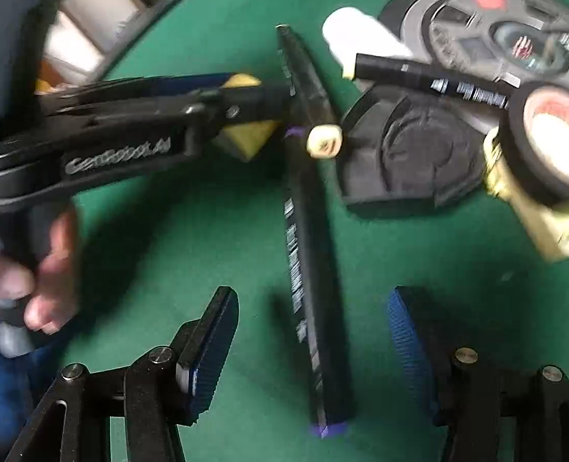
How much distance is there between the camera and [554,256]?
106mm

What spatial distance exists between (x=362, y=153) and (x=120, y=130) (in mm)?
99

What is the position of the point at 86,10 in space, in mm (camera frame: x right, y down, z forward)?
(-1105, -1155, 1134)

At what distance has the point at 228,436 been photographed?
13.7 cm

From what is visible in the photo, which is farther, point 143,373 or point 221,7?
point 221,7

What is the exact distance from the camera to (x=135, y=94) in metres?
0.153

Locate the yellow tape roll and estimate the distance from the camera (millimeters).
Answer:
(245, 137), 161 millimeters

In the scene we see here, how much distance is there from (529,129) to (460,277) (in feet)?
0.237

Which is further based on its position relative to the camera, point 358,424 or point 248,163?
point 248,163

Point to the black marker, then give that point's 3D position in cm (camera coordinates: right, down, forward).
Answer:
[315, 277], at (1.4, 2.1, 14.1)

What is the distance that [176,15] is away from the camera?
1.027 feet

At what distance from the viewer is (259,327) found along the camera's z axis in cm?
15.1

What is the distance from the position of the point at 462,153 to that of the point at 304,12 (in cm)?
20.1

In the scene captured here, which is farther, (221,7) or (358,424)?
(221,7)

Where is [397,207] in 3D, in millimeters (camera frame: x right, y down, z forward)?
(48, -10, 128)

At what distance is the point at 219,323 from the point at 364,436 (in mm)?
86

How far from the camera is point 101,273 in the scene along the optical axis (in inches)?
7.94

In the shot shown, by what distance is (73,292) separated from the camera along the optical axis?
0.468 ft

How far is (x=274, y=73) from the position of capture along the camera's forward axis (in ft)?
0.681
